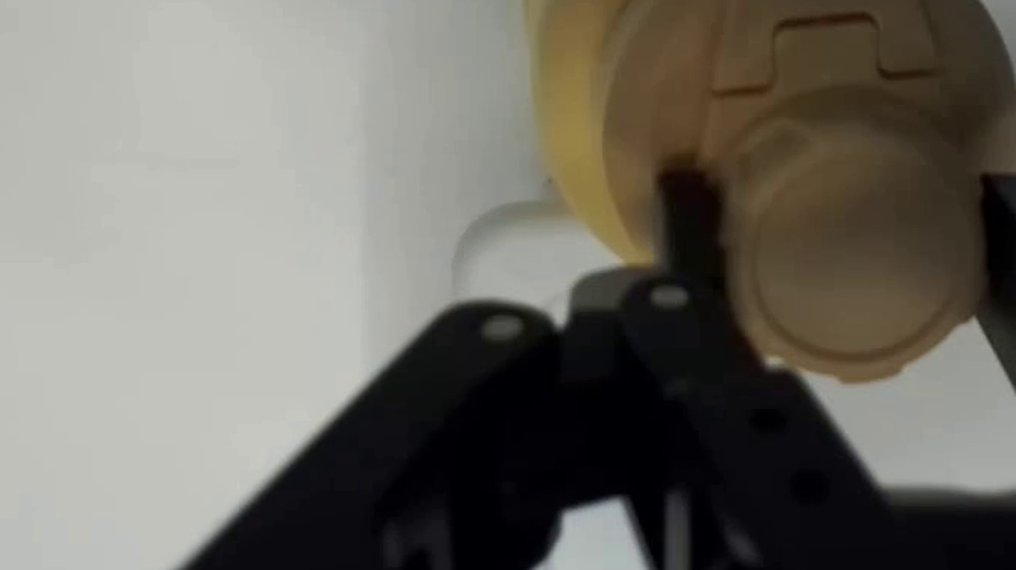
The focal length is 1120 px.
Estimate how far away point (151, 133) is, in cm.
39.7
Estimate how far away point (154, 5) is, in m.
0.39
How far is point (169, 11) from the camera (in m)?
0.39
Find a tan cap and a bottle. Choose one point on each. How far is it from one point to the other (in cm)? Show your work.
Tan cap: pixel (852, 198), depth ≈ 15.1 cm
Bottle: pixel (758, 23), depth ≈ 16.2 cm
Gap across the image ≈ 2.7 cm
Depth gap = 16.2 - 15.1 = 1.1 cm
Straight-line distance = √(gap across the image² + depth gap²) = √(2.7² + 1.1²) = 2.9 cm
